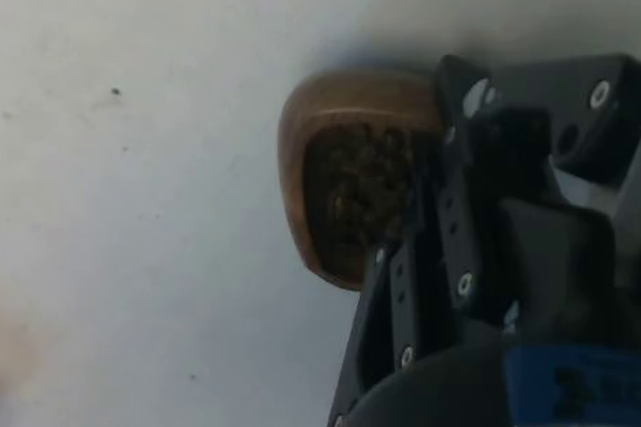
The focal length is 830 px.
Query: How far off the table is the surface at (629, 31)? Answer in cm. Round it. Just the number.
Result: 0
